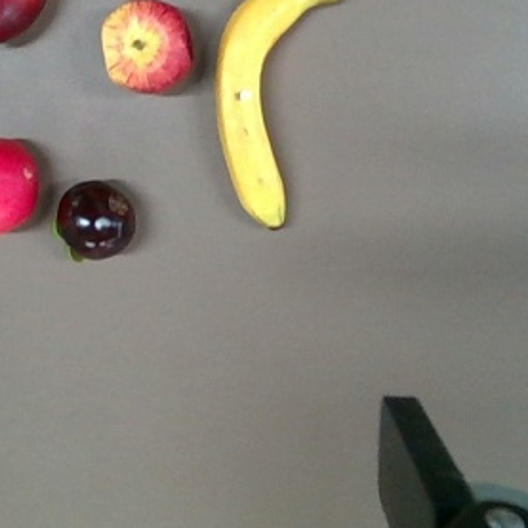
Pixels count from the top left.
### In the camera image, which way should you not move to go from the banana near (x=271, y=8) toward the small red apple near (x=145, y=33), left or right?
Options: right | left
right

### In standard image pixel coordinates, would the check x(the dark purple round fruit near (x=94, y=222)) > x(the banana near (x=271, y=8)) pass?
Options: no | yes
no

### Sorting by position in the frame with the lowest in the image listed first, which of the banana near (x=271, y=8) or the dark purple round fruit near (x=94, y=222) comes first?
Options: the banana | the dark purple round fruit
the dark purple round fruit

